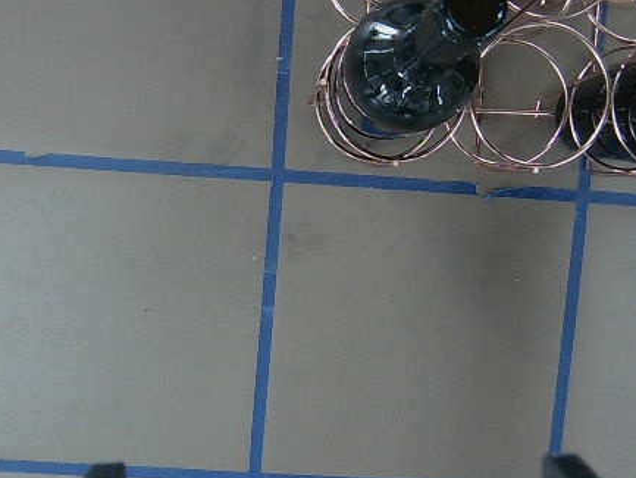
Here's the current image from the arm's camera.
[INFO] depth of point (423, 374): 544 millimeters
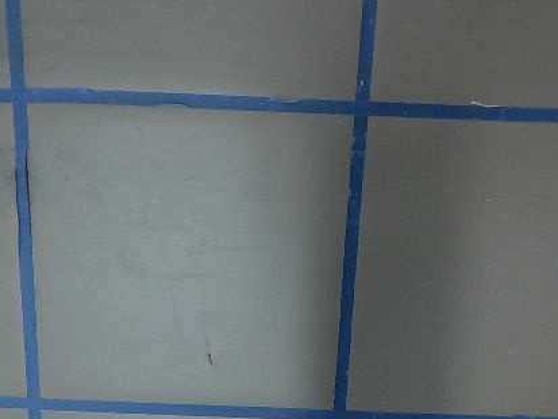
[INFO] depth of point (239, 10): 430 millimeters
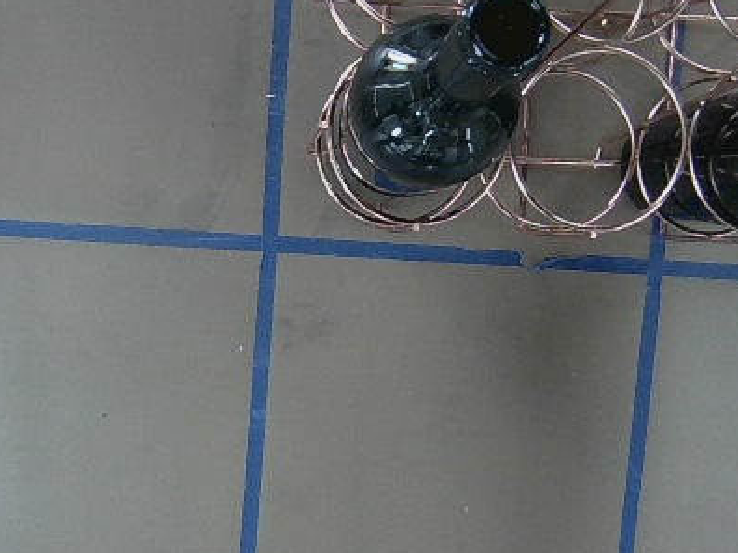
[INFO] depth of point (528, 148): 531 millimeters
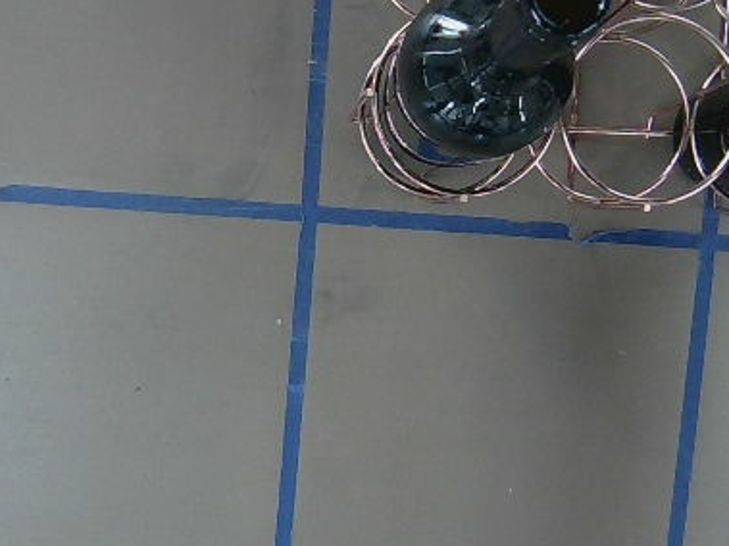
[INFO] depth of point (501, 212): 528 millimeters
